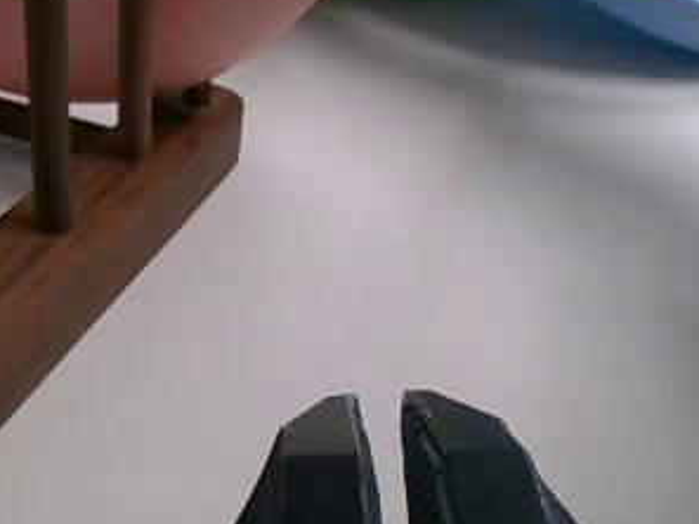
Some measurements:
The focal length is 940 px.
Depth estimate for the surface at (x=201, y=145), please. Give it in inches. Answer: I'd estimate 9.6 inches.
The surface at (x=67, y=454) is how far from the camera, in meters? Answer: It's about 0.175 meters away.
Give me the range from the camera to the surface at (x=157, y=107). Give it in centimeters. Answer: About 25.2 centimeters.
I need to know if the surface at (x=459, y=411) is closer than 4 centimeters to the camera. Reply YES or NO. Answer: NO.
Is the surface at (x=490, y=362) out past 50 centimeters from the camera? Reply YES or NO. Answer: NO.
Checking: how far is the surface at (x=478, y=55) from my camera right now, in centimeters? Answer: Roughly 38.5 centimeters from the viewpoint.
